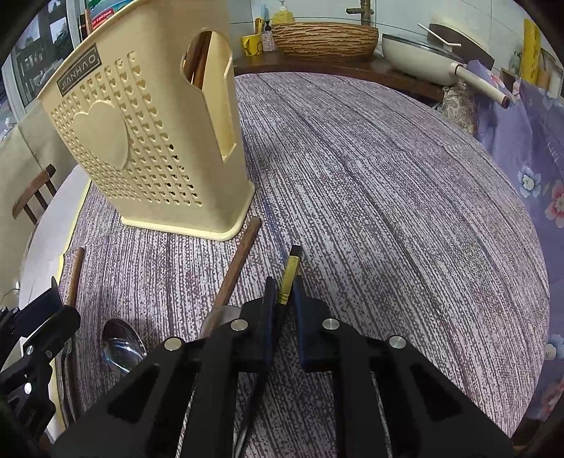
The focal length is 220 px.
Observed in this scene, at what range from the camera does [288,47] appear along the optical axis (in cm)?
52.1

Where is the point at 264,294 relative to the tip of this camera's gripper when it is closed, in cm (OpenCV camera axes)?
(-1.0, -0.3, -2.6)

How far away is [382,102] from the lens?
295mm

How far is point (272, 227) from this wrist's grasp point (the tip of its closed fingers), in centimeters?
4.7

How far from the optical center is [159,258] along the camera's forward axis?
147 millimetres

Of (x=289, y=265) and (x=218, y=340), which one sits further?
(x=289, y=265)

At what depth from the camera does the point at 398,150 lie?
20.7 cm

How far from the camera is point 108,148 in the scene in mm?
91

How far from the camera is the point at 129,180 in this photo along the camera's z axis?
117mm

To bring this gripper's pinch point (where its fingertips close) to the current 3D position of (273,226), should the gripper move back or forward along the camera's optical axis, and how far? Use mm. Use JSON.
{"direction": "forward", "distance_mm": 28}

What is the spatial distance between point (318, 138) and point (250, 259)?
158 millimetres

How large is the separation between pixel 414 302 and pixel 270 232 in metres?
0.110

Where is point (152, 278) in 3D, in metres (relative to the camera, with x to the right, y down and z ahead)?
(-0.096, 0.038, 0.137)

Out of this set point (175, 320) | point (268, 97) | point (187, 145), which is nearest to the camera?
point (187, 145)

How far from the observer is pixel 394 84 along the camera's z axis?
0.456 m

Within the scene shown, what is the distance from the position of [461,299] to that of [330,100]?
0.322 meters

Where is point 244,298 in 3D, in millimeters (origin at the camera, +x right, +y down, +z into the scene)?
(-23, 43, 127)

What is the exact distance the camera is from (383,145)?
21.4 cm

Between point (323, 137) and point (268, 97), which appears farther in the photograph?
point (268, 97)

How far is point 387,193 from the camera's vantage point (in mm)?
170

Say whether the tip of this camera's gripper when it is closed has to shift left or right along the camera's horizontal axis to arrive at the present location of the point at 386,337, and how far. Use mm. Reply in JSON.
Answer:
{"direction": "right", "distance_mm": 59}

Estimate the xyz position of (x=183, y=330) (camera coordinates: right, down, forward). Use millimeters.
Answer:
(-62, 64, 115)

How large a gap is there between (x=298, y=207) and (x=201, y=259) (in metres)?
0.082

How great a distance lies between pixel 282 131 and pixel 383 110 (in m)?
0.177

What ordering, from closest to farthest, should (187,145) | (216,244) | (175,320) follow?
(187,145), (175,320), (216,244)

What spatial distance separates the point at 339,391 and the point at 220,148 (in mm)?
134

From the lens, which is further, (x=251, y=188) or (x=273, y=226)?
(x=251, y=188)
